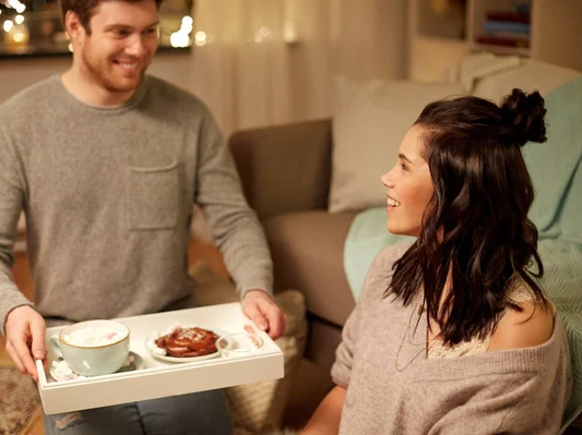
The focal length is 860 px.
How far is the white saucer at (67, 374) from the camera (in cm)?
130.9
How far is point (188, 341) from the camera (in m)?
1.369
